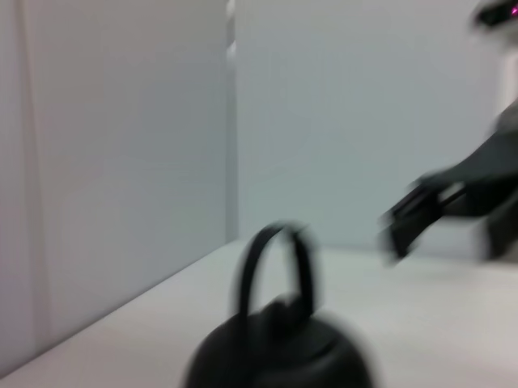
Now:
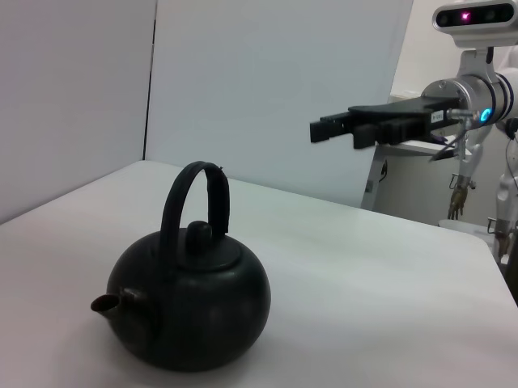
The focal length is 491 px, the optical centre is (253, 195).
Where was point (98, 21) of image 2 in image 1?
[169, 108]
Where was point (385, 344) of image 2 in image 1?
out of view
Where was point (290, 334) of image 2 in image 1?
out of view
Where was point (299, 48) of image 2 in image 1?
[378, 100]
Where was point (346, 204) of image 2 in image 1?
[463, 263]
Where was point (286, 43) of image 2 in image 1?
[362, 97]
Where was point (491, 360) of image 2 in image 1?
out of view
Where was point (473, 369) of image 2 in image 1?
out of view
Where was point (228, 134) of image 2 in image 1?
[315, 202]
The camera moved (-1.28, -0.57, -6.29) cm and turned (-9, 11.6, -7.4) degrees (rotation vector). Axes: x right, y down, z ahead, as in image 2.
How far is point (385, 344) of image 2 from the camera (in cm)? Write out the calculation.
In image 1: out of view, so can't triangulate
Estimated depth: about 46.7 cm
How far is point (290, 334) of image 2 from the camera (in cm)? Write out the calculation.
In image 1: out of view, so can't triangulate
Estimated depth: about 46.0 cm
